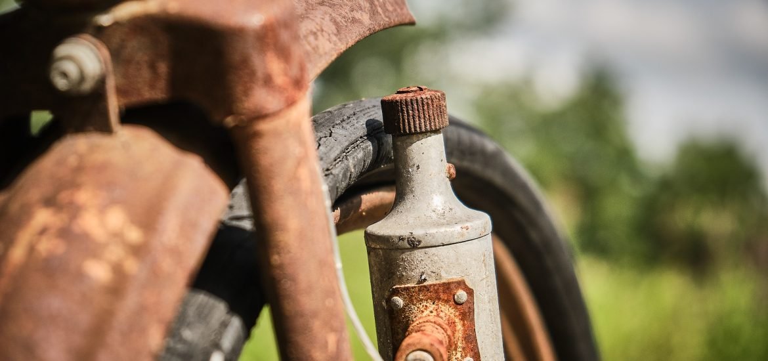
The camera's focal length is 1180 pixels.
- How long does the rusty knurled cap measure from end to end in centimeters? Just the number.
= 2.2
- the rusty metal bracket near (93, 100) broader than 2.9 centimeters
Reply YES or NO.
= NO
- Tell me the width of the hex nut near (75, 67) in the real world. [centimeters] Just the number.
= 1.5
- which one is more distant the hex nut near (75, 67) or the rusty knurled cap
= rusty knurled cap
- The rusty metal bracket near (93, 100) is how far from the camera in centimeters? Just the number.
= 31.1
